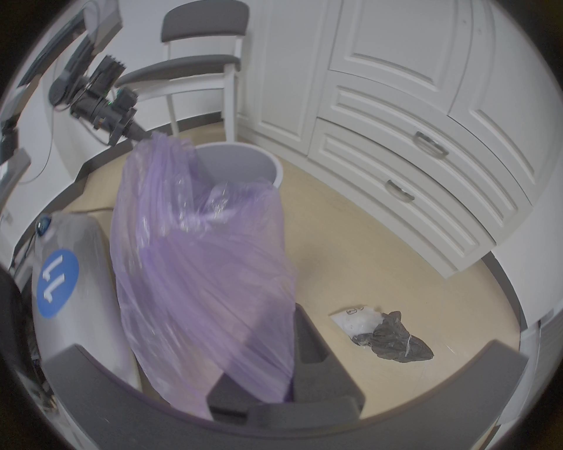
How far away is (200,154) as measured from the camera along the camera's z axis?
286 millimetres

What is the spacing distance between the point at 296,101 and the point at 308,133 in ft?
0.476

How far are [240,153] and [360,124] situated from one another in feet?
1.332

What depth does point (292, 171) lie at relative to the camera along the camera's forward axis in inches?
27.54

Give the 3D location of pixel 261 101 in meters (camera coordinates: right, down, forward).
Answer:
(-0.100, -0.626, 0.633)

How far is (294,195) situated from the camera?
0.582 m

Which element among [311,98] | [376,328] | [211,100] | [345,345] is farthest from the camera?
[211,100]

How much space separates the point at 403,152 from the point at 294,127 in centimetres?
44.9

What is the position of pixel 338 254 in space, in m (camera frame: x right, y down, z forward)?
(0.173, 0.087, 0.438)

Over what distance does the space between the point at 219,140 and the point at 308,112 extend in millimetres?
610

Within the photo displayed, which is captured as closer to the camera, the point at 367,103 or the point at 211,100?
the point at 367,103

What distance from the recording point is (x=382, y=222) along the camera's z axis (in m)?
0.546

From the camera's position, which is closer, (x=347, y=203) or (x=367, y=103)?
(x=367, y=103)

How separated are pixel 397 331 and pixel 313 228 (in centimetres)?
36.0

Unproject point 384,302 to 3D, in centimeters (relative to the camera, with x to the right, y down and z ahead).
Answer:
(29.3, 21.7, 35.1)

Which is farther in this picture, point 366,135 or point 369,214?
point 369,214

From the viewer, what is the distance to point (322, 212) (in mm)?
544

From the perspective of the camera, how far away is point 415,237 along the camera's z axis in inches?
18.09

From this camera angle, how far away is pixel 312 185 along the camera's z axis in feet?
2.125

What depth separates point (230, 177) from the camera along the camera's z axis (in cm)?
34.9

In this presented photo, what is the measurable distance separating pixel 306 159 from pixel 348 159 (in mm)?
203

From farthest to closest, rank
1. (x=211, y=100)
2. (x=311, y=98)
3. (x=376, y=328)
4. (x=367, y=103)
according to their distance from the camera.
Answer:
(x=211, y=100) → (x=311, y=98) → (x=367, y=103) → (x=376, y=328)

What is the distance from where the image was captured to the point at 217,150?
0.297m
